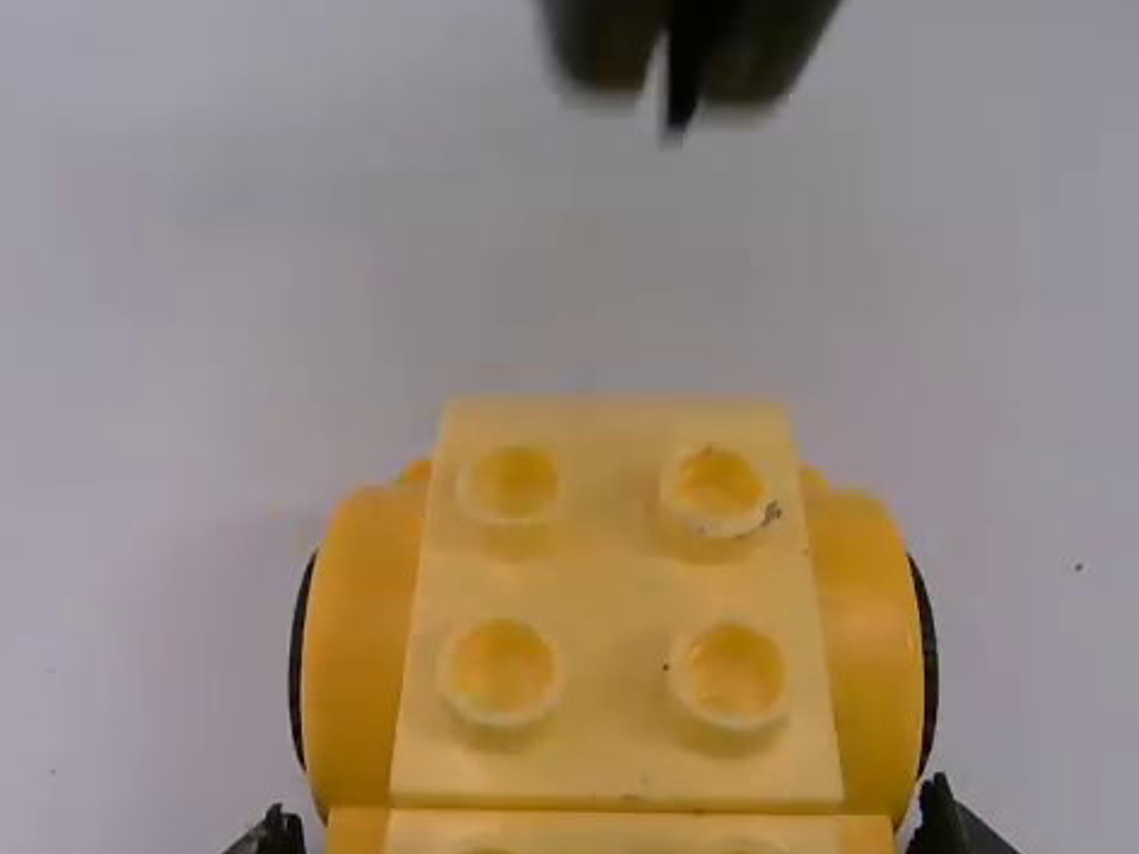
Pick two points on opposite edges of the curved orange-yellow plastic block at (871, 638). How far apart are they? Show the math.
Actual span: about 3.1 cm
Opposite edges: (851, 492), (897, 824)
Apparent span = sqrt((897 - 851)^2 + (824 - 492)^2) = 335 px
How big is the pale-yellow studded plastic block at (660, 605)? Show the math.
Actual span: about 3.2 cm
Opposite edges: (413, 605), (816, 605)
Apparent span = 816 - 413 = 403 px
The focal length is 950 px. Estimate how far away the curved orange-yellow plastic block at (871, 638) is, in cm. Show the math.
Distance from the camera = focal length * actual span / apparent span = 950 * 3.1 / 335 = 8.8 cm
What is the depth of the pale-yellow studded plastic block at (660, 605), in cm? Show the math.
Distance from the camera = focal length * actual span / apparent span = 950 * 3.2 / 403 = 7.5 cm
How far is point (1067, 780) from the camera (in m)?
0.11
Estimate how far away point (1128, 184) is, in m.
0.17
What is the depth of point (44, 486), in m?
0.13
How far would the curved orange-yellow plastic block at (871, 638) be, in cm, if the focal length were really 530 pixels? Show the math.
Distance from the camera = focal length * actual span / apparent span = 530 * 3.1 / 335 = 4.9 cm
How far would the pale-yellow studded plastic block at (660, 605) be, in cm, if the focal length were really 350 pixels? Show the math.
Distance from the camera = focal length * actual span / apparent span = 350 * 3.2 / 403 = 2.8 cm
